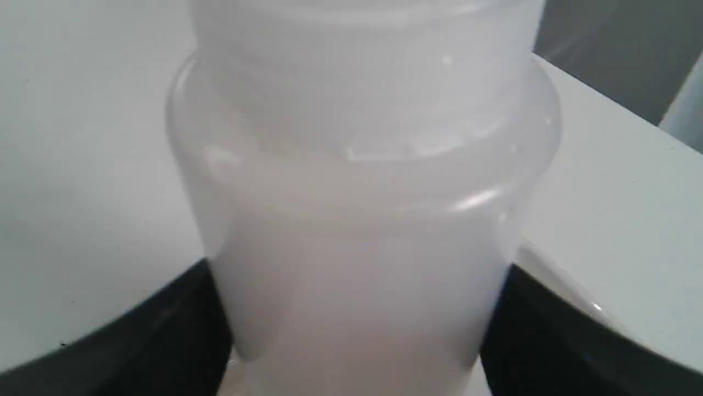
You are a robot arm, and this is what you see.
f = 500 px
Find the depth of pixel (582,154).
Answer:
361 millimetres
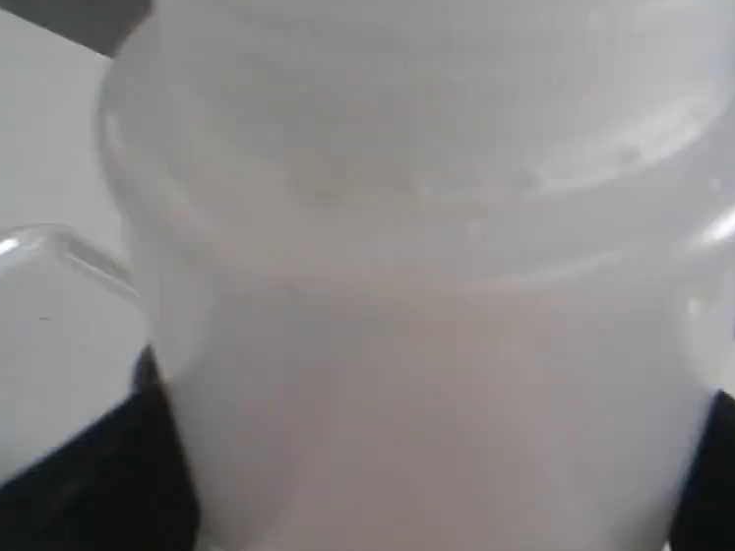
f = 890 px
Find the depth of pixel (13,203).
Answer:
574 millimetres
